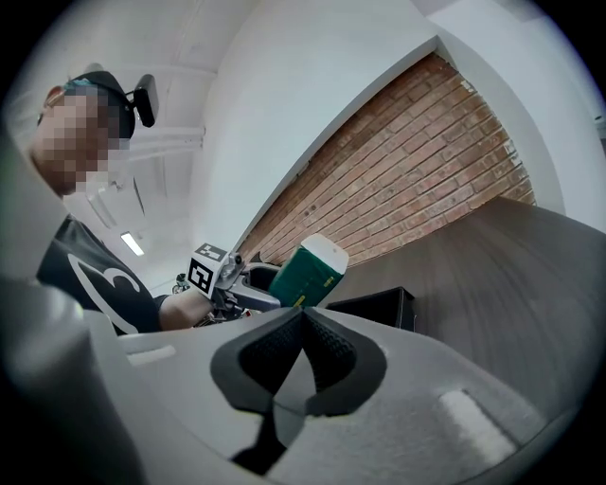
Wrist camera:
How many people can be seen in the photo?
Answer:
One person
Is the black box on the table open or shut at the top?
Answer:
Open
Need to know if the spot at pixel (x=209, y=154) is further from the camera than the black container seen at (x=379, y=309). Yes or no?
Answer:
Yes.
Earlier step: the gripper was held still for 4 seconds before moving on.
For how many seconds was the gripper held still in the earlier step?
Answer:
4 seconds
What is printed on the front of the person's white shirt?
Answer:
The shirt is black, with a white curved design
